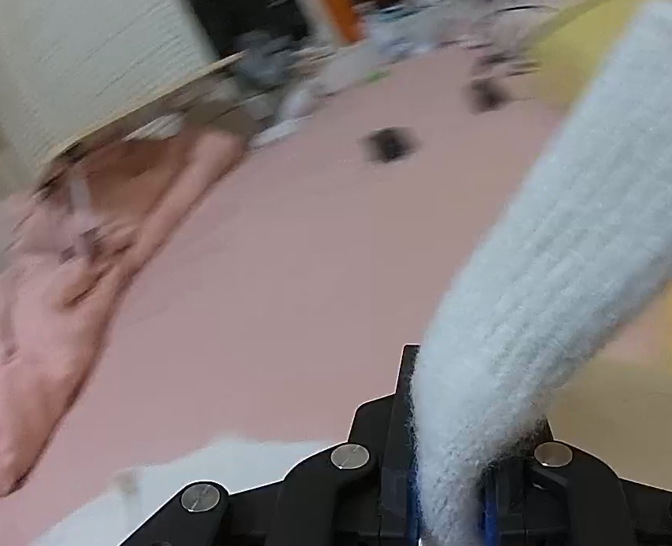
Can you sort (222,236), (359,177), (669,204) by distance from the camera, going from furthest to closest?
1. (222,236)
2. (359,177)
3. (669,204)

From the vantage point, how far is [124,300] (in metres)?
0.93

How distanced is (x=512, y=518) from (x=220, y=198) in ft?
3.50

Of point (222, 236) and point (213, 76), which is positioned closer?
point (222, 236)

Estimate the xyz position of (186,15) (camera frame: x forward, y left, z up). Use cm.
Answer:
(125.2, 48.4, 74.0)

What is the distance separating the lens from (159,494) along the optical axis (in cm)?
41.8

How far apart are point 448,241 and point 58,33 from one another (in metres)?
1.50

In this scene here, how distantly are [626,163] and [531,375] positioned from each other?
0.114 ft

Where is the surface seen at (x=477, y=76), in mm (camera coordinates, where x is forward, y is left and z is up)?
(823, -253, 367)

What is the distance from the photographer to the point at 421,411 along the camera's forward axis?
3.32 inches

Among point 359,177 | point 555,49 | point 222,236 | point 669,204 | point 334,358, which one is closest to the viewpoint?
point 669,204

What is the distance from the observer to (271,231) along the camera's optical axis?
0.76m

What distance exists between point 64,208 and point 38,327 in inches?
17.97

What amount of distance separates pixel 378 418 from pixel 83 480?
598mm

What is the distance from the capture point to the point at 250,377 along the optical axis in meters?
0.49

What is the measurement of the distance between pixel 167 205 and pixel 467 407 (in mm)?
1081

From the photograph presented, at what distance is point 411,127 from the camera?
790 millimetres

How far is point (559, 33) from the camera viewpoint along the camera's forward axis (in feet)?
1.67

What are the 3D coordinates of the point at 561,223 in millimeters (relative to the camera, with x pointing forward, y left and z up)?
(64, -32, 7)

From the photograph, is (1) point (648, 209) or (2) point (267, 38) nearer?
(1) point (648, 209)

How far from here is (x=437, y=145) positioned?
67.0cm

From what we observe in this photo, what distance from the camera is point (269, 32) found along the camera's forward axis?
4.268 feet
